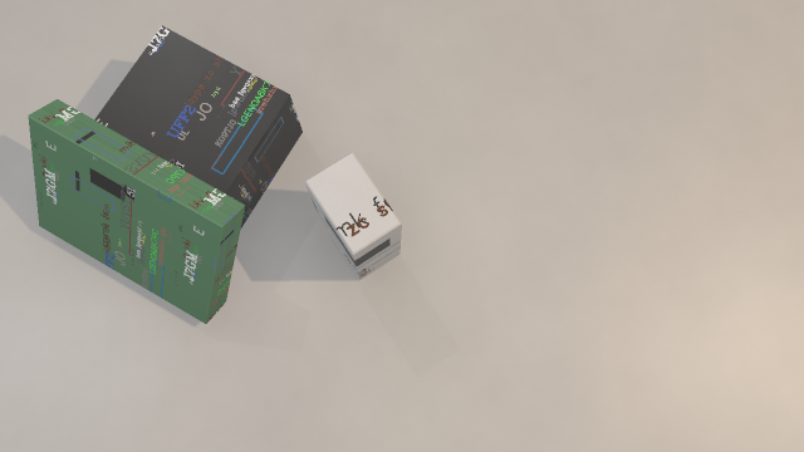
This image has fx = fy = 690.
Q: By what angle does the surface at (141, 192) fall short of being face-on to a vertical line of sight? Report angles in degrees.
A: 55
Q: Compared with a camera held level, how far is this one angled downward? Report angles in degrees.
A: 77
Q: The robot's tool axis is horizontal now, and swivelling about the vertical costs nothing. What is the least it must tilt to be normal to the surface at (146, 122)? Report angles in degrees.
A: 90
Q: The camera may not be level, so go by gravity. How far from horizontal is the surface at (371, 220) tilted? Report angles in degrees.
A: 0
